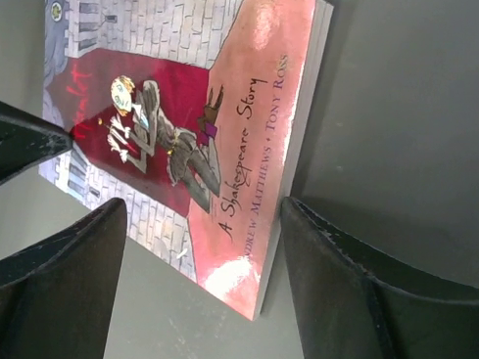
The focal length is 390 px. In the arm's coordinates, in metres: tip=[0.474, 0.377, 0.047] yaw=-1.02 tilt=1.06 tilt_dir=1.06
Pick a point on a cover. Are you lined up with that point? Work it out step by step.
Cover: at (172, 87)
Where the gripper would land if lowered straight down: (231, 201)
Error right in the image ≈ -0.032 m
Error up in the image ≈ 0.050 m
Image right, in the arm's axes = (cos(yaw), sin(yaw)) = (cos(-1.02), sin(-1.02)) = (0.523, -0.852)
Image up, in the arm's axes = (-sin(yaw), cos(yaw)) = (0.852, 0.523)
Move = error right × image right + error up × image up = -0.032 × (0.523, -0.852) + 0.050 × (0.852, 0.523) = (0.026, 0.053) m
Target = tip + move = (0.474, 0.377) + (0.026, 0.053) = (0.500, 0.430) m
Distance to move = √(0.026² + 0.053²) = 0.059 m
Lined up (within 0.02 m)? 0.059 ≥ 0.02, so no
